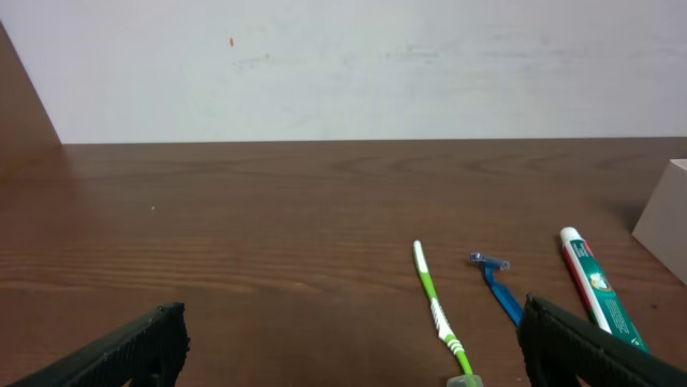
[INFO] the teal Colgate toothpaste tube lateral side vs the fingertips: right
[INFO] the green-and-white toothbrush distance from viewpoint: 26.5 centimetres
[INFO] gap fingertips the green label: 28.0 centimetres
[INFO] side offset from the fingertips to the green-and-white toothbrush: 7.9 centimetres right
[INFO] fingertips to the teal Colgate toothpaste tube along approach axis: 13.9 centimetres
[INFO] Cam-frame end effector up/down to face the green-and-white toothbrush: down
